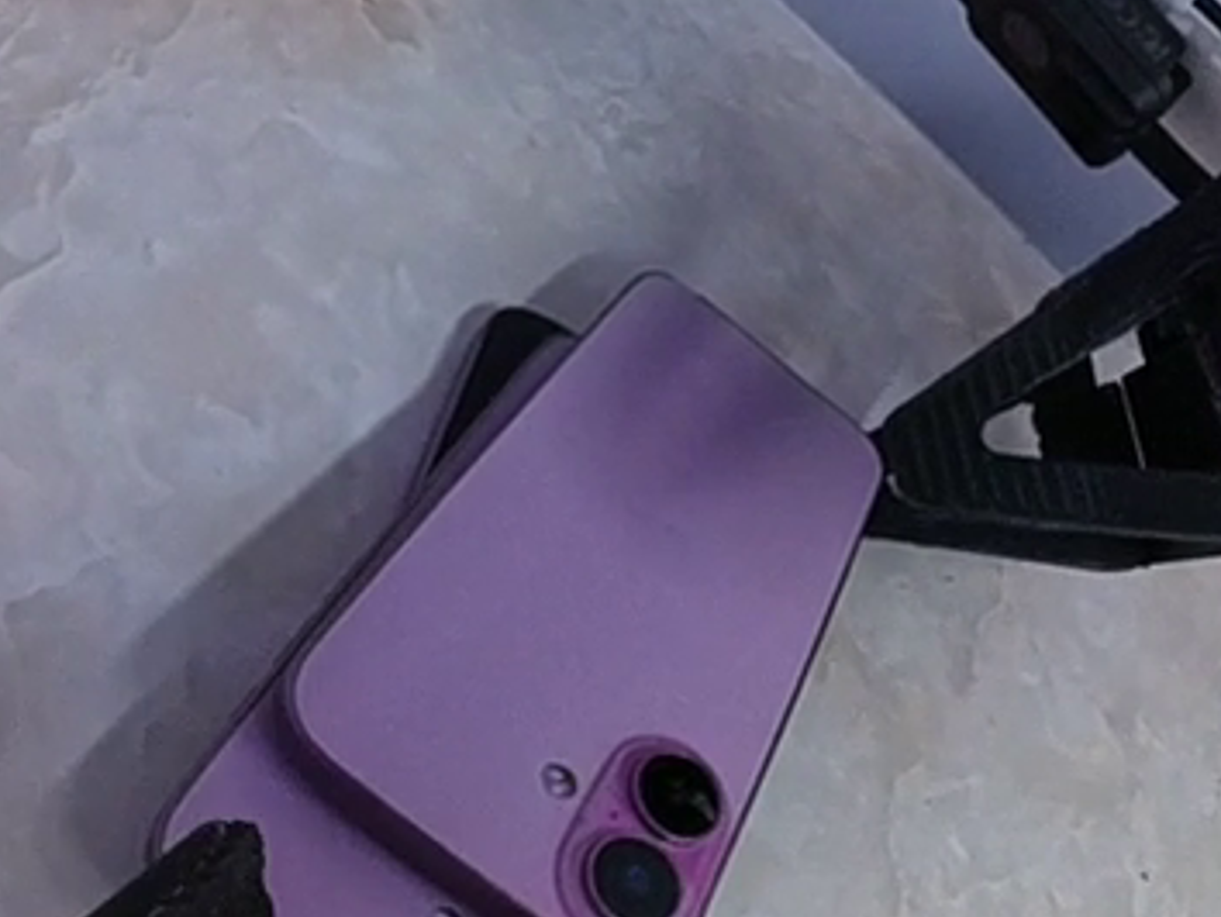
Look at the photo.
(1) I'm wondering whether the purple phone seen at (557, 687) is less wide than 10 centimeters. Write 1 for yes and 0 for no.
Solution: 1
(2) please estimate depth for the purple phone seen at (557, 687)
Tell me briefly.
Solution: About 17.8 centimeters from the camera.
